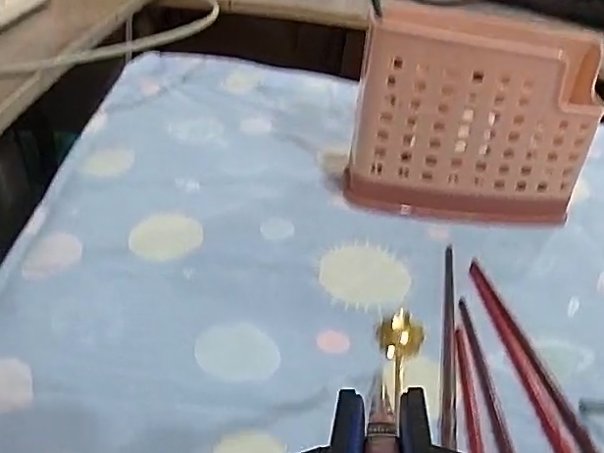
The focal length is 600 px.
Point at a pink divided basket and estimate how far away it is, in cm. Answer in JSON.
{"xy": [479, 110], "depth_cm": 41.5}
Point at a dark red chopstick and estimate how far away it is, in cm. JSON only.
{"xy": [539, 384], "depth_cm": 34.7}
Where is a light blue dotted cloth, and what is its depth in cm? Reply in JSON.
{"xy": [175, 327], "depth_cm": 33.8}
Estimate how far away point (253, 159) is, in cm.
49.2
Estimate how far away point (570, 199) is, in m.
0.490
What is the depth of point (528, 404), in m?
0.334
